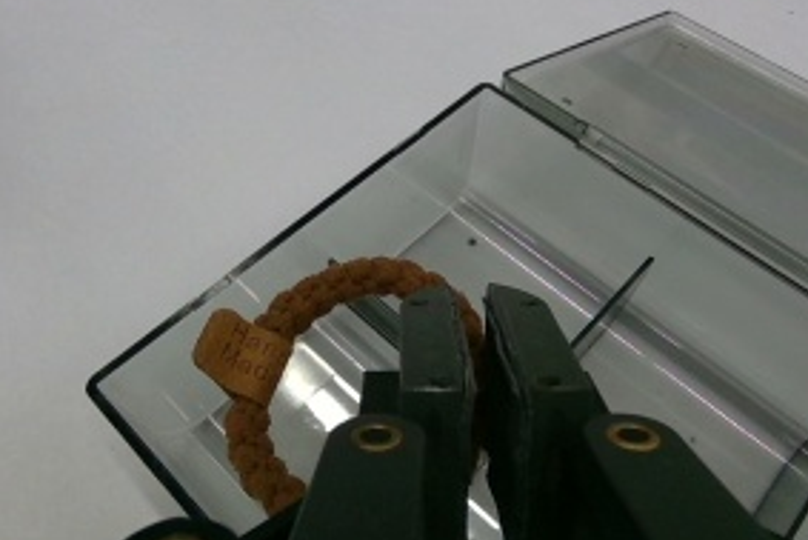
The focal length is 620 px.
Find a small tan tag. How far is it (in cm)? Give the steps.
Position in the image: (241, 355)
Endpoints: (200, 336), (279, 376)
Apparent size = √((279 - 200)² + (376 - 336)²) = 89 px
Actual size ≈ 1.4 cm
Distance = focal length · actual size / apparent size = 620 · 1.4 / 89 = 9.8 cm
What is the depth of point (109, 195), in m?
0.20
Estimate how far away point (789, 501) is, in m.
0.15
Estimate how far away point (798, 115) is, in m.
0.22
